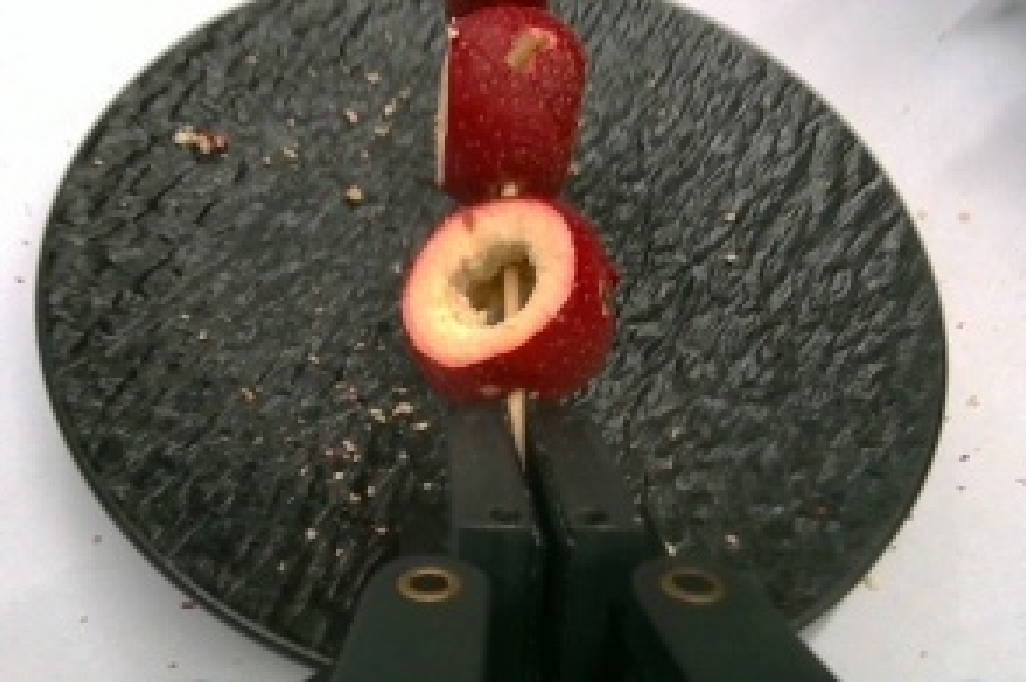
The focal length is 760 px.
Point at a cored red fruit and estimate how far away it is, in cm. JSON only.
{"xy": [484, 354], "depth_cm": 9.8}
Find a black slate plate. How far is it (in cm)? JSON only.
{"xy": [250, 410], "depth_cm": 16.4}
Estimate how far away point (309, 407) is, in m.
0.167
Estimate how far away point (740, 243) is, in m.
0.197
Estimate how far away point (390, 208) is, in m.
0.197
